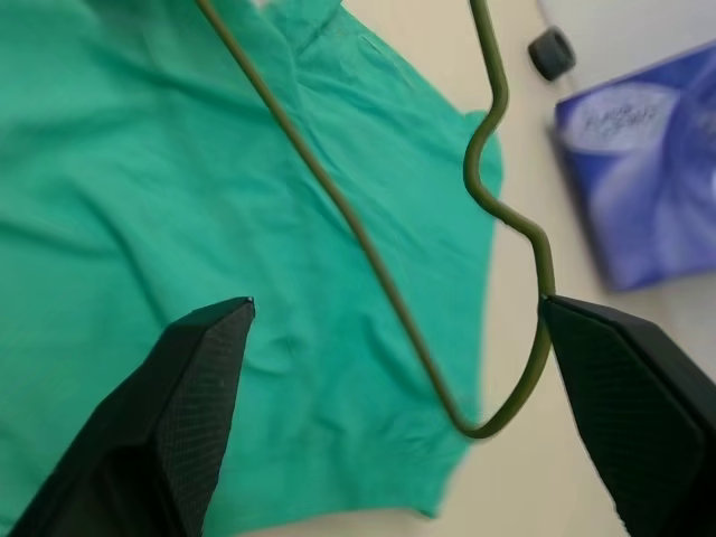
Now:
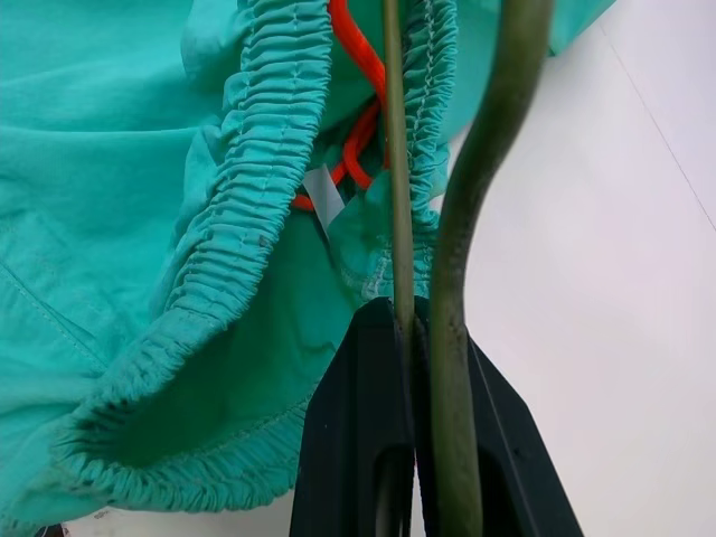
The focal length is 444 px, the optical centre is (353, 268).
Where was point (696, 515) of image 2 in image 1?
out of view
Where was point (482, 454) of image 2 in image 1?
on the gripper
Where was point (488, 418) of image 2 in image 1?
on the gripper
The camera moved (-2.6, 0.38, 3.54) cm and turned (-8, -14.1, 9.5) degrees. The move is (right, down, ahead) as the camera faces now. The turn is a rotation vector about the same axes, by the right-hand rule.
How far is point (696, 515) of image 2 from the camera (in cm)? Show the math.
Match in image 1: out of view, so can't triangulate
Depth ≈ 21.1 cm
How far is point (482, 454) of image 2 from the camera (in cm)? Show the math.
Match in image 1: it moves with the camera, so can't triangulate
Depth ≈ 6.1 cm
